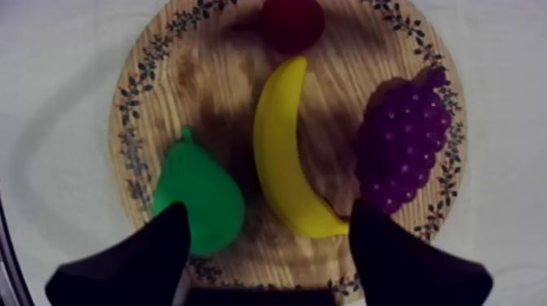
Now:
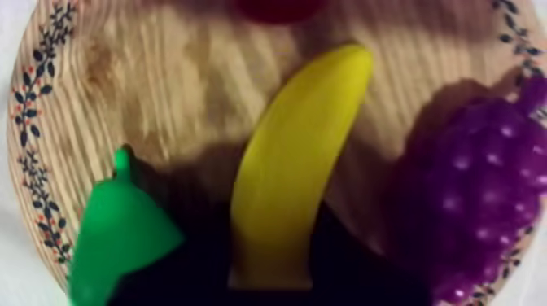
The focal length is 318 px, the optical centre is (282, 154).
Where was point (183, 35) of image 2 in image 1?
[238, 59]
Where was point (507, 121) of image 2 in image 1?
[416, 92]
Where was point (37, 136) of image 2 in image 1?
[137, 118]
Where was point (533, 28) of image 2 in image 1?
[436, 42]
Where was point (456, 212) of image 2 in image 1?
[391, 140]
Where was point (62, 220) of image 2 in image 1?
[149, 175]
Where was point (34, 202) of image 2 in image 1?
[127, 165]
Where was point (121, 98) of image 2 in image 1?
[200, 94]
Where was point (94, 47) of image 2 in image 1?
[184, 63]
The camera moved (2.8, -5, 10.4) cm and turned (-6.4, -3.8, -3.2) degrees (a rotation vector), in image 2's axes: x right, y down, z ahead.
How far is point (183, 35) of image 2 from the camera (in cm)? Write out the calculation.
Same point in image 1: (238, 59)
Lens distortion: too large to triangulate
Depth ≈ 12.1 cm
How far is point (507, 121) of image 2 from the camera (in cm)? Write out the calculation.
Same point in image 1: (416, 92)
Lens distortion: too large to triangulate
Depth ≈ 9.4 cm
